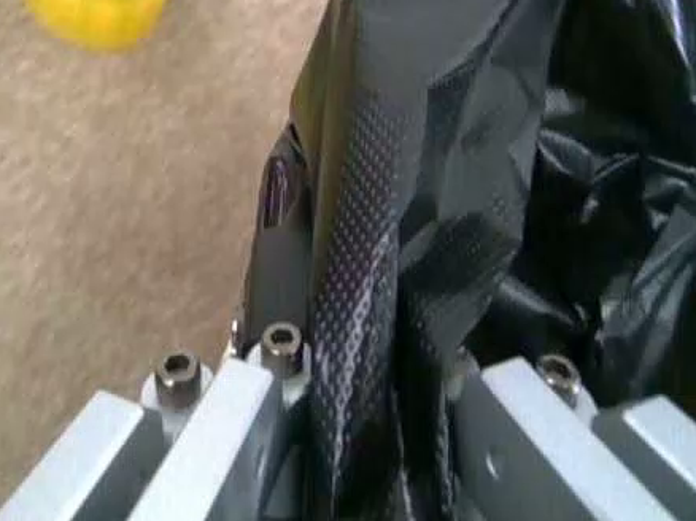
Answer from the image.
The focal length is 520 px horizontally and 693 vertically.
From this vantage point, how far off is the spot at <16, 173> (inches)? Around 11.8 inches.
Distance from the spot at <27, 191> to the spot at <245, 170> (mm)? 154 millimetres or so.
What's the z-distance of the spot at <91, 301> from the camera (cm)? Roughly 31.3 centimetres.
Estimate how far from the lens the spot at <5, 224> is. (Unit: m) Looks like 0.291 metres.
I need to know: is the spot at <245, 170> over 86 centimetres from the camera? no
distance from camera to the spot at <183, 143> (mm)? 366 millimetres or so.
